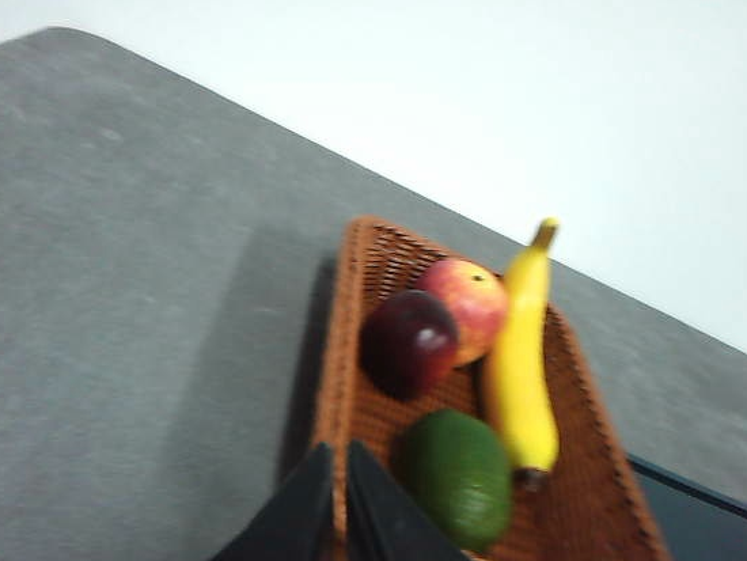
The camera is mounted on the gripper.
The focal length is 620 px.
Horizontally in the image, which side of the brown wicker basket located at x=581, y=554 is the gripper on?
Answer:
Left
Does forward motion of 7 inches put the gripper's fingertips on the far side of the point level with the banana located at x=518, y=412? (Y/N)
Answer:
N
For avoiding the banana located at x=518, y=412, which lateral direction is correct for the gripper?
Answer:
Left
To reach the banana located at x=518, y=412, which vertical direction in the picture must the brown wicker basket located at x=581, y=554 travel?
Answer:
Up
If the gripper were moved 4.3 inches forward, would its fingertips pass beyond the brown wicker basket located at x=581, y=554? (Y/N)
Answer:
N
